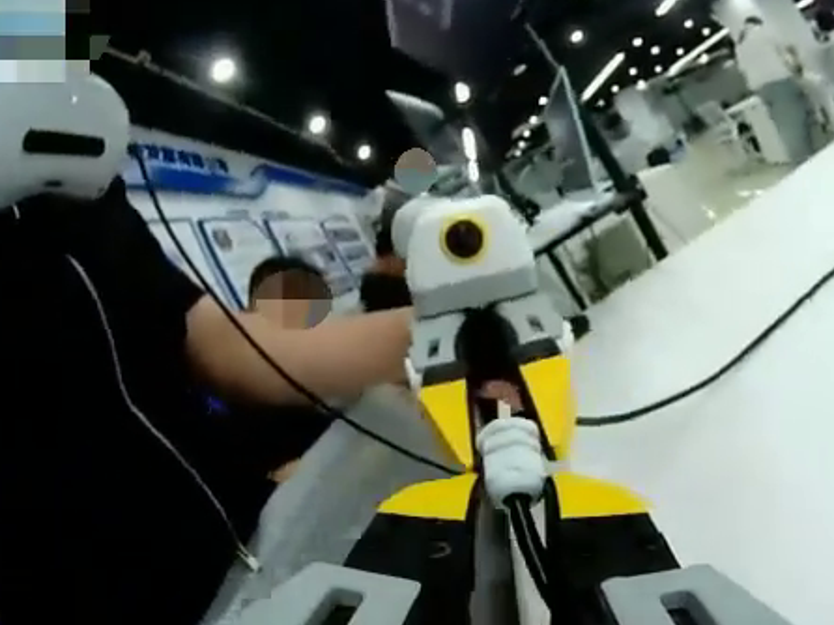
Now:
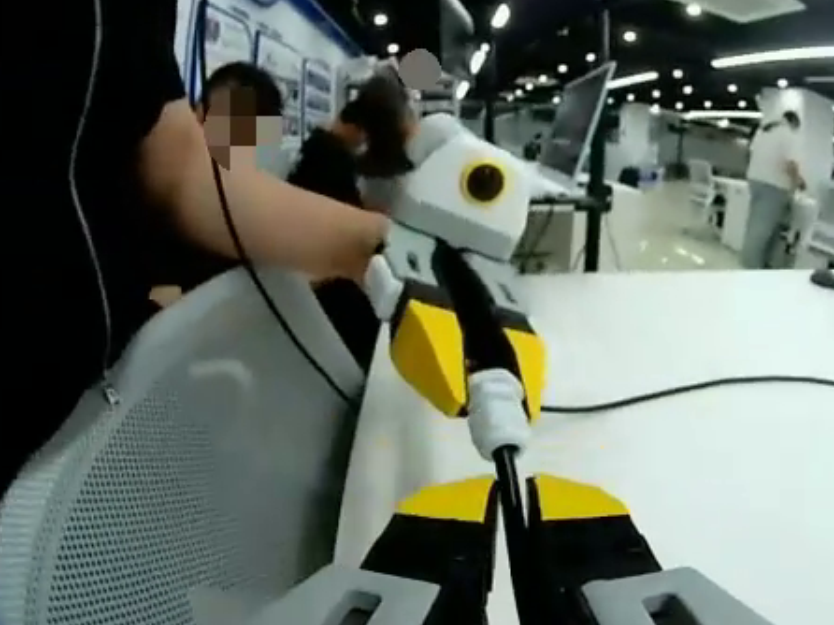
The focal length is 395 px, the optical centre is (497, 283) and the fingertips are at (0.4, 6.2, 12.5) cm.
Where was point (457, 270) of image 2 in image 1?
[482, 330]
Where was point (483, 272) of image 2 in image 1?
[512, 315]
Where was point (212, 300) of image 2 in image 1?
[326, 461]
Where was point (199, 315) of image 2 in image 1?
[318, 476]
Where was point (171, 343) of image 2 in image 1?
[303, 509]
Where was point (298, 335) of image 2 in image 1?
[423, 457]
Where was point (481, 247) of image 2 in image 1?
[505, 293]
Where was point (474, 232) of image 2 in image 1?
[490, 285]
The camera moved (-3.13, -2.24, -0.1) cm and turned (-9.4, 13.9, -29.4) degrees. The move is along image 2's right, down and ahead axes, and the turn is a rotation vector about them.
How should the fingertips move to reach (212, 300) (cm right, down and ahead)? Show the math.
Same point in image 1: (326, 461)
Lens distortion: too large to triangulate
Depth by eye: about 24.0 cm
Right of the camera: about -21.4 cm
Down from the camera: about 1.3 cm
From the fingertips = (right, down, depth) - fingertips = (-21.4, 1.3, 24.0) - (0.4, 6.2, 12.5) = (-21.8, -4.9, 11.5) cm
Between the fingers? no
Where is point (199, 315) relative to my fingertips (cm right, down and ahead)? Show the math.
Same point in image 1: (318, 476)
Lens distortion: too large to triangulate
Depth by eye: about 22.1 cm
Right of the camera: about -21.2 cm
Down from the camera: about 2.3 cm
From the fingertips = (right, down, depth) - fingertips = (-21.2, 2.3, 22.1) - (0.4, 6.2, 12.5) = (-21.6, -3.9, 9.6) cm
Between the fingers? no
